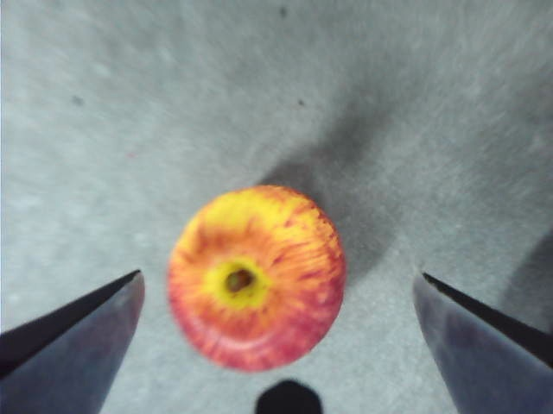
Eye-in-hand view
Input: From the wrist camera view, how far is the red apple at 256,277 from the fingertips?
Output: approx 1.3 cm
